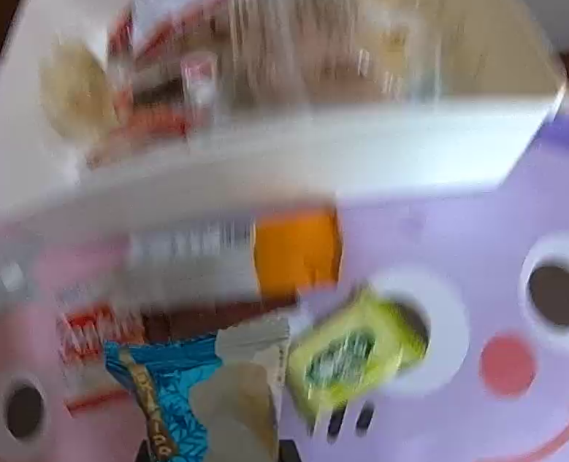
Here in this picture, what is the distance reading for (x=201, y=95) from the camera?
0.262 metres

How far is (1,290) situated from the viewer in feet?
0.969

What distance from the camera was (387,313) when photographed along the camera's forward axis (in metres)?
0.221

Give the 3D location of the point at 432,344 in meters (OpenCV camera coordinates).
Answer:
(0.079, 0.056, 0.222)

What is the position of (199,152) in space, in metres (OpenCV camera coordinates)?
(-0.035, -0.035, 0.190)

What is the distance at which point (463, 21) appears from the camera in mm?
255

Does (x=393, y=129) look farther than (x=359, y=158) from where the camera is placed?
No

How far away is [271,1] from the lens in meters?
0.240

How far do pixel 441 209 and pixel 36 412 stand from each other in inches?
11.50

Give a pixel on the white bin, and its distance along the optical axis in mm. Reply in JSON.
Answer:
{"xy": [288, 156], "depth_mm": 202}

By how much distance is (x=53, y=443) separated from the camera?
239mm

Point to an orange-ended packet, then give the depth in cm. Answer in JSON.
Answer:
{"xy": [299, 251], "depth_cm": 22.7}

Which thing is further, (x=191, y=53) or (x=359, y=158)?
(x=191, y=53)

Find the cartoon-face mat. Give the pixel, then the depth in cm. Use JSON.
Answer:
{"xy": [544, 455], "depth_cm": 18.7}

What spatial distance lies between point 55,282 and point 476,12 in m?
0.332

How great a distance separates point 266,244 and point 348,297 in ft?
0.173

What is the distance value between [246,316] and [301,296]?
33 mm

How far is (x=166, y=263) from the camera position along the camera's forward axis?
0.242 metres

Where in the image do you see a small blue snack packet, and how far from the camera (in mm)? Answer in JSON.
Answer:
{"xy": [197, 426], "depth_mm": 91}

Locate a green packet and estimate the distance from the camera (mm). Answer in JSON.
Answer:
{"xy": [350, 357], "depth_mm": 211}

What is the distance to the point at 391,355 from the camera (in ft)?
0.688

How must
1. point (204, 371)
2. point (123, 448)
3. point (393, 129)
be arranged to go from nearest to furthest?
point (204, 371)
point (393, 129)
point (123, 448)
